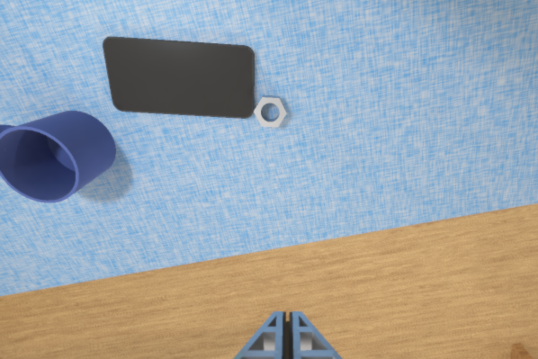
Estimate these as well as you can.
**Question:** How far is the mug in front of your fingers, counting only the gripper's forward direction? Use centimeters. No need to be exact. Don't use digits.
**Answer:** Twenty-seven centimetres

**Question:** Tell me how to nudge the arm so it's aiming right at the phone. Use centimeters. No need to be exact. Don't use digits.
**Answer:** Twelve centimetres left, five centimetres up

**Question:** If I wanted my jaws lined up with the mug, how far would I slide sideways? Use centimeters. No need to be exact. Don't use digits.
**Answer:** Twenty-eight centimetres left

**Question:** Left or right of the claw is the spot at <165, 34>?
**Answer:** Left

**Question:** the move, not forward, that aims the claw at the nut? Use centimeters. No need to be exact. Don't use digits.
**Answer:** Two centimetres left, one centimetre up

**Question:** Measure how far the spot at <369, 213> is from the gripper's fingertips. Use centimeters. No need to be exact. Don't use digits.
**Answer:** Thirty-four centimetres

